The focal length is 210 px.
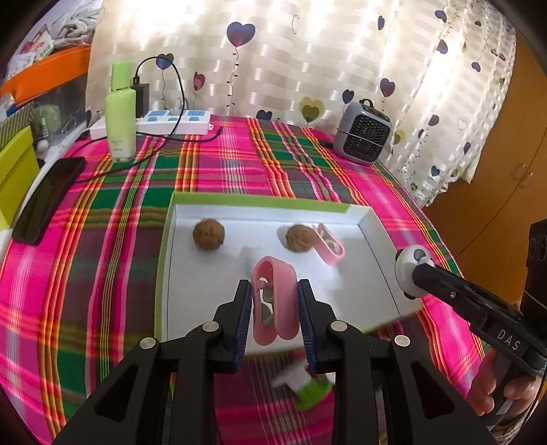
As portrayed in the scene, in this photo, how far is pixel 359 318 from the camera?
0.616ft

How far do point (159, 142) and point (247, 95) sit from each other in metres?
0.257

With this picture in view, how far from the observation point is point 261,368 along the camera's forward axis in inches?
5.45

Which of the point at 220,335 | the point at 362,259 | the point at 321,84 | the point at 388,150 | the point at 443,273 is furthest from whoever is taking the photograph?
the point at 388,150

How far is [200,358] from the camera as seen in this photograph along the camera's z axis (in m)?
0.060

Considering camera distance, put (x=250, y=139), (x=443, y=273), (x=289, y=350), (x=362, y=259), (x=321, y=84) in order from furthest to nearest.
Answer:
(x=321, y=84) > (x=250, y=139) > (x=362, y=259) > (x=289, y=350) > (x=443, y=273)

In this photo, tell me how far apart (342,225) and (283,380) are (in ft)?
0.672

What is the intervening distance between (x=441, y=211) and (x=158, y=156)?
45.51 inches

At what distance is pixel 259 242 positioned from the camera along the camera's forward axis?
217 mm

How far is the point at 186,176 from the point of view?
25.5 centimetres

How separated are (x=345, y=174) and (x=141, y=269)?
1.199 feet

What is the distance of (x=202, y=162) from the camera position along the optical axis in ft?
0.929

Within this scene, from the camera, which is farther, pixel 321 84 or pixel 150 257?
pixel 321 84

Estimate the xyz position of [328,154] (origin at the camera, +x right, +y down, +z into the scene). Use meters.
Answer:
(0.118, -0.168, 0.422)

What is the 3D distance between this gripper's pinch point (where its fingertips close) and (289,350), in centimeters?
6.3

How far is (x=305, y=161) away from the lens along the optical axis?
14.54 inches

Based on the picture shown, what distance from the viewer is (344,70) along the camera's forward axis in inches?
16.34

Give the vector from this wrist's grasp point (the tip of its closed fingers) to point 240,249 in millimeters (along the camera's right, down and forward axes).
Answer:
(-32, -18, 74)

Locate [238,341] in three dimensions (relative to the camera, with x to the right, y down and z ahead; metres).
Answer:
(-0.014, 0.043, 0.075)

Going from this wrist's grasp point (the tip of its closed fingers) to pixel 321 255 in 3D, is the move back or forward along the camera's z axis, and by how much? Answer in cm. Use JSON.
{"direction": "forward", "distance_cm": 9.2}

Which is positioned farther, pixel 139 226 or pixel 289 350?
pixel 139 226

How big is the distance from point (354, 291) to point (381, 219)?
16.0cm

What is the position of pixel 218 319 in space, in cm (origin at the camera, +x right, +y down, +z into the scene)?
(-2.4, 3.8, 8.6)

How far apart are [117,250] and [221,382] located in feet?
0.500

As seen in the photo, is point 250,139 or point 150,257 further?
point 250,139

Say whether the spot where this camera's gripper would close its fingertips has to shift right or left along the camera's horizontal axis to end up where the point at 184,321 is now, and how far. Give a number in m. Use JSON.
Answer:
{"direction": "left", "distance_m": 0.070}

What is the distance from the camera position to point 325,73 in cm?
42.2
